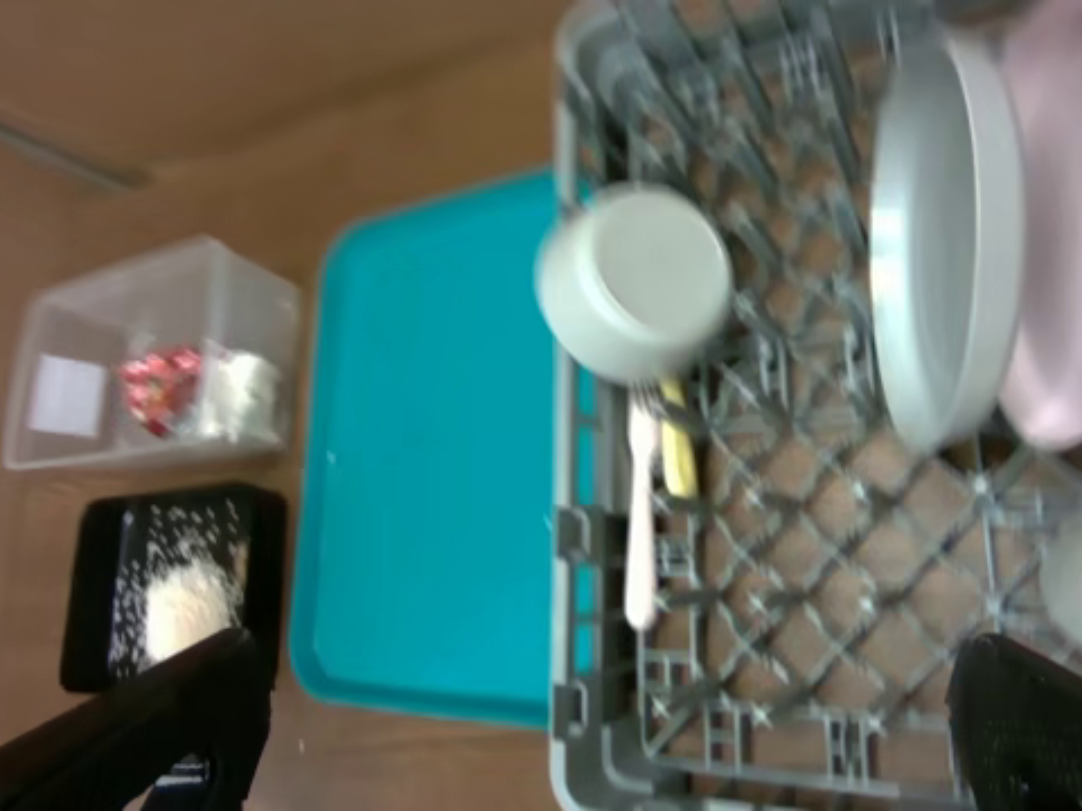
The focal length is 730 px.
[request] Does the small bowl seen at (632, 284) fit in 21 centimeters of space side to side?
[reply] Yep.
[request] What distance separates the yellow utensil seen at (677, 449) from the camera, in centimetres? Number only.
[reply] 45.4
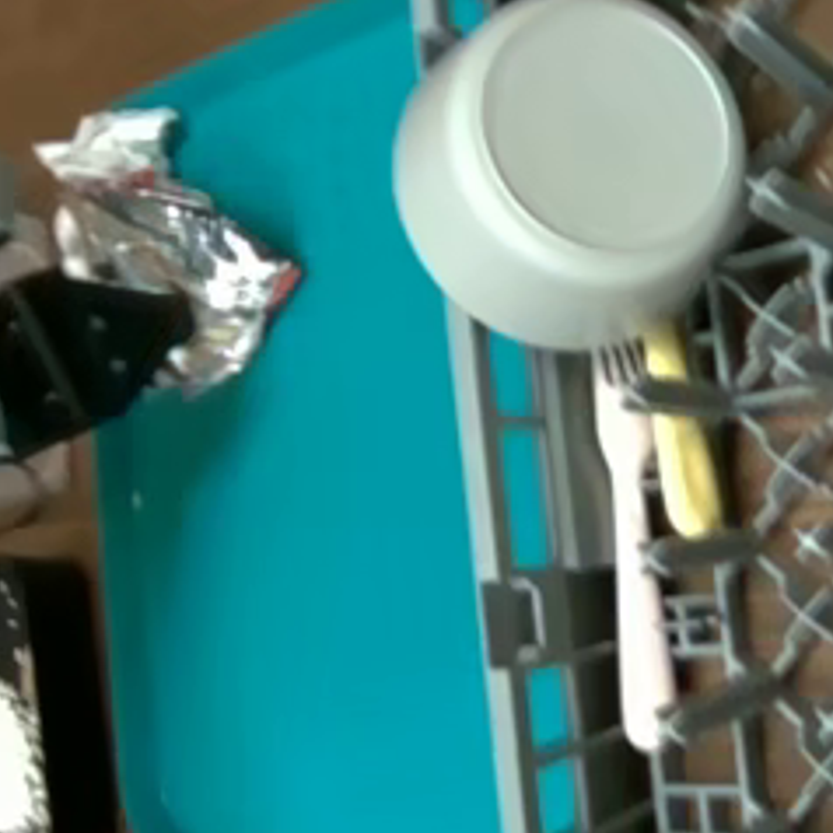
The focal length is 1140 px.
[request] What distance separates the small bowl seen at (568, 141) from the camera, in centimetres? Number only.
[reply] 34.8
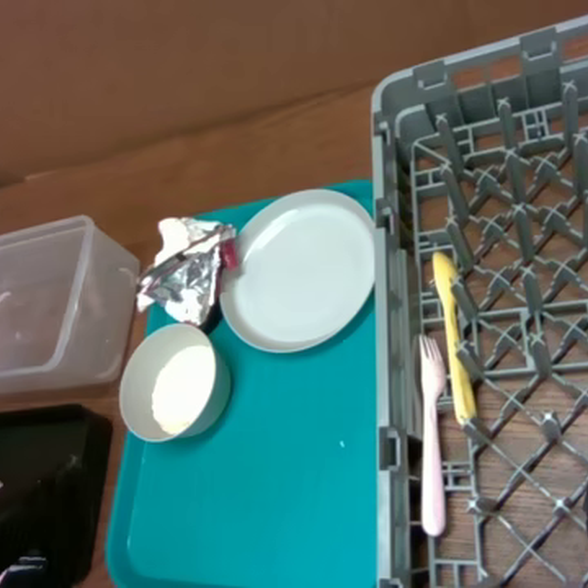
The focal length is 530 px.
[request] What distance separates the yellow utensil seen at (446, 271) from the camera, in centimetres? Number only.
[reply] 46.4
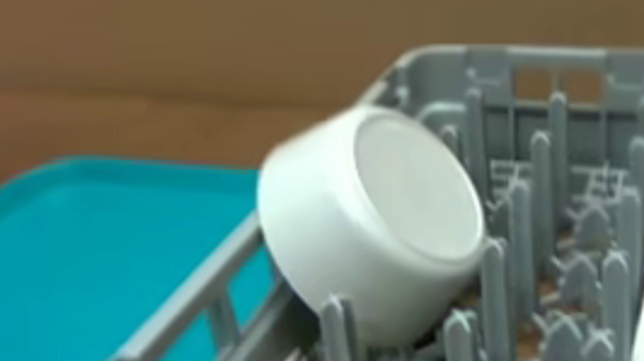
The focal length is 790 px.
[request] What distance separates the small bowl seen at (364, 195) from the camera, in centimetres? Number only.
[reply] 33.8
